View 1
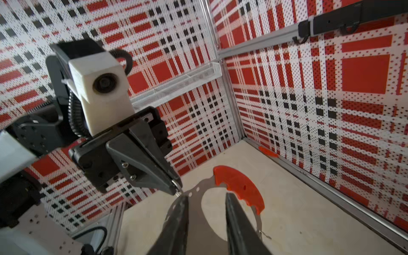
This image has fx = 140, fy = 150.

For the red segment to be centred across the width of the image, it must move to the left.
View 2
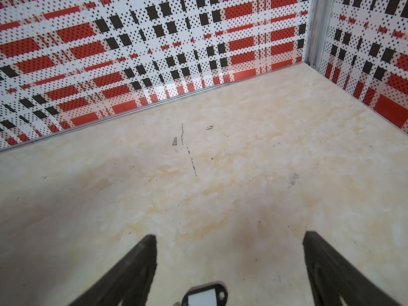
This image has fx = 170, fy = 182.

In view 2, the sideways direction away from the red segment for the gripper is left.
